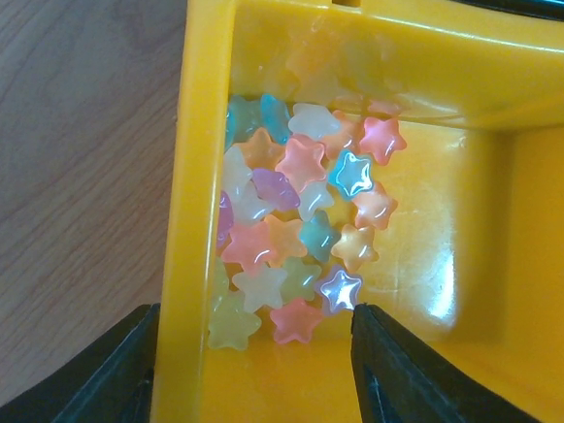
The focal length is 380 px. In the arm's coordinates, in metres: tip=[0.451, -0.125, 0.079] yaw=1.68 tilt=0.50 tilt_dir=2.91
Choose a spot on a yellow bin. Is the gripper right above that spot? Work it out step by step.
Yellow bin: pixel (472, 272)
Going straight down, the gripper lands at: (236, 284)
Error right in the image ≈ 0.112 m
Error up in the image ≈ 0.000 m
Image right, in the arm's axes = (cos(yaw), sin(yaw)) = (cos(1.68), sin(1.68)) = (-0.109, 0.994)
Image up, in the arm's axes = (-sin(yaw), cos(yaw)) = (-0.994, -0.109)
Move = error right × image right + error up × image up = 0.112 × (-0.109, 0.994) + 0.000 × (-0.994, -0.109) = (-0.012, 0.111) m
Goal = tip + move = (0.451, -0.125) + (-0.012, 0.111) = (0.439, -0.014) m
Length of the move = √((-0.012)² + 0.111²) = 0.112 m
Lined up (within 0.02 m)? 0.112 ≥ 0.02, so no
